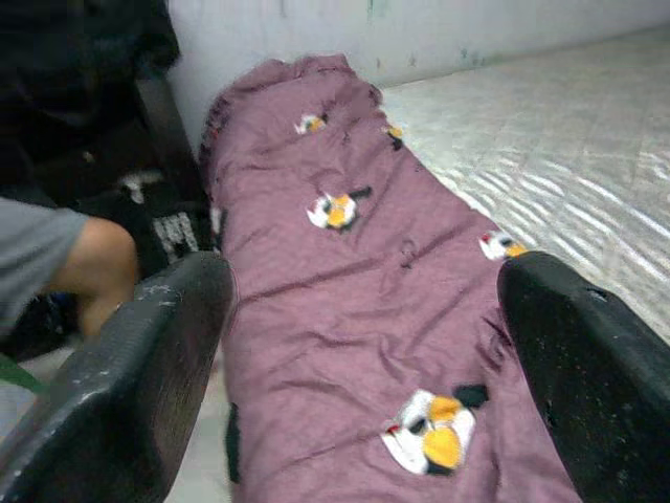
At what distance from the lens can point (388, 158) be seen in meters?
0.92

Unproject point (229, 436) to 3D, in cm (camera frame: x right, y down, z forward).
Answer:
(-14.1, 24.0, 55.2)

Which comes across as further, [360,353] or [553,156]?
[553,156]

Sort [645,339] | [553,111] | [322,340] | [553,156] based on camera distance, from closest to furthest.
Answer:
[645,339] → [322,340] → [553,156] → [553,111]

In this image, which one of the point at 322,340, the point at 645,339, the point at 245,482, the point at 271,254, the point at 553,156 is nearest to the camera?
the point at 645,339

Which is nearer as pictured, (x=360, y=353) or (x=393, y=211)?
(x=360, y=353)

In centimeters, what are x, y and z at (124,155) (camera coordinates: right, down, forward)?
(-50.9, -22.8, 100.8)

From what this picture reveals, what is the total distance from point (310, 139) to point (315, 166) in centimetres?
14.9

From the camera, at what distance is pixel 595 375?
0.219ft

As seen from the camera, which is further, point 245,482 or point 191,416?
point 245,482

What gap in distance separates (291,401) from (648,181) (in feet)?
2.39

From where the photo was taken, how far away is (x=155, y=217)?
3.564 feet

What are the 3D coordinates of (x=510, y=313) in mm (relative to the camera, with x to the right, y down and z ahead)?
(39, 14, 96)

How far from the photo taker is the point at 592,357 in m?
0.07

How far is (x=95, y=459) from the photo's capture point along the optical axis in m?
0.06

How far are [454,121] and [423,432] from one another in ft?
2.91

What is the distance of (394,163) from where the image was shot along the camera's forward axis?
0.90 metres

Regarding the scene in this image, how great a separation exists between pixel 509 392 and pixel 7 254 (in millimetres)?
715

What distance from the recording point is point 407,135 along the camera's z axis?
107.5 centimetres

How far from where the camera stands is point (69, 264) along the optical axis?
2.286ft

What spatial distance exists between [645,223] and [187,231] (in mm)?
974

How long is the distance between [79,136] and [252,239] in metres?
0.52

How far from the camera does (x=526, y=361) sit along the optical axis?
0.294ft
